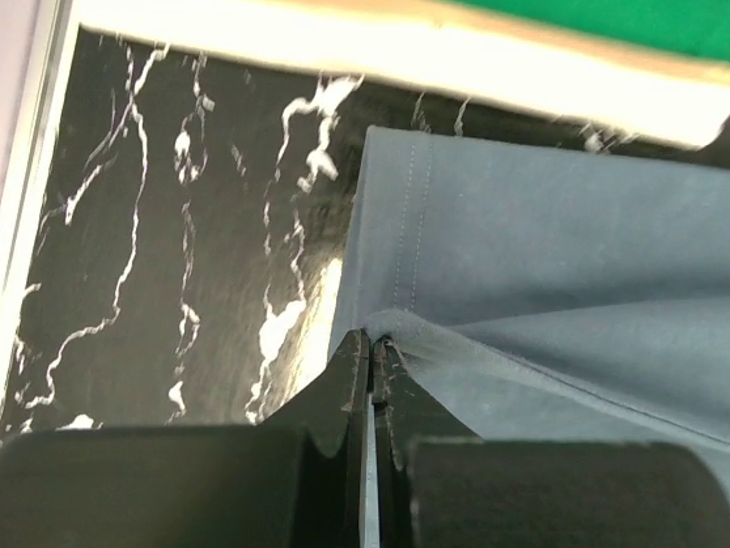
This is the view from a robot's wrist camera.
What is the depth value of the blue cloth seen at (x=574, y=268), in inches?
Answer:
7.3 in
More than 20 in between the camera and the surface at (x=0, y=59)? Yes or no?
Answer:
no
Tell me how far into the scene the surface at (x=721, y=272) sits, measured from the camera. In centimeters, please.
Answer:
18.3 cm
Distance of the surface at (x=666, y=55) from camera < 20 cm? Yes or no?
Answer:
yes
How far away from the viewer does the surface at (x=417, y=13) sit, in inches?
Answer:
6.2 in
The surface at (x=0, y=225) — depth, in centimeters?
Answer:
22.0 cm
